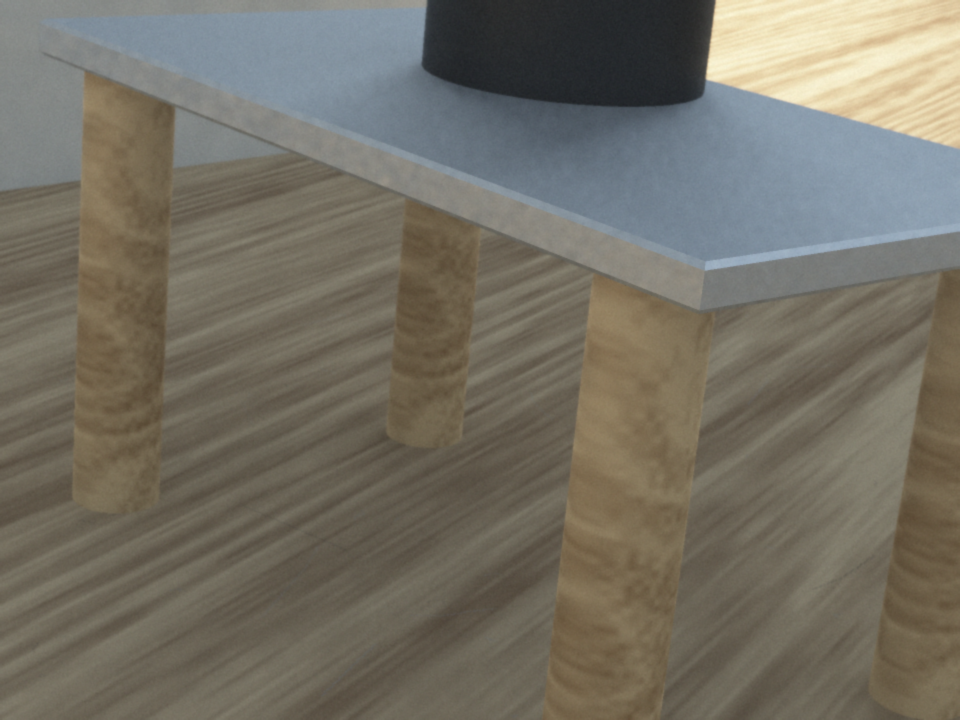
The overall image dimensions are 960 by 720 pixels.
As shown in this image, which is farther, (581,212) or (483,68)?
(483,68)

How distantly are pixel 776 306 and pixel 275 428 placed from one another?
215 mm

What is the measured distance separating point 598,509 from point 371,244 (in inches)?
14.87

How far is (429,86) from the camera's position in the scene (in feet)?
1.279

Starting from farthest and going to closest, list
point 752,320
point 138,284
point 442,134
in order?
point 752,320
point 138,284
point 442,134

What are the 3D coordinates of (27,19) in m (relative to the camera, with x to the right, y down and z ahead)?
(-0.159, -0.119, 0.687)

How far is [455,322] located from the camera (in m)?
0.489

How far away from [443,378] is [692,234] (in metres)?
0.202

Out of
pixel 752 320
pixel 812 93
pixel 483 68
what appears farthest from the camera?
pixel 812 93

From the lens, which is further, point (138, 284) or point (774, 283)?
point (138, 284)

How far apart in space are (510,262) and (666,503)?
0.368 metres

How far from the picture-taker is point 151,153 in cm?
41.7

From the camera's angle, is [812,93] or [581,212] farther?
[812,93]

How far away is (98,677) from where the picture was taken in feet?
1.210

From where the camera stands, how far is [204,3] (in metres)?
0.744

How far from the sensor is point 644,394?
30.0 centimetres

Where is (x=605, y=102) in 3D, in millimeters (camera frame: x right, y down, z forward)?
(25, -51, 386)

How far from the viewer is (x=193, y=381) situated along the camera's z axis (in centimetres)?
52.8

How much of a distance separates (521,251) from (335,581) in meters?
0.285

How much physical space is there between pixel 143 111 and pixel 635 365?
6.19 inches

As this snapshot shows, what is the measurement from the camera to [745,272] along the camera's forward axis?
287mm

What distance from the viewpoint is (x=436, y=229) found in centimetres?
47.9

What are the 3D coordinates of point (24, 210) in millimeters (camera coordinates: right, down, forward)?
(-158, -52, 677)
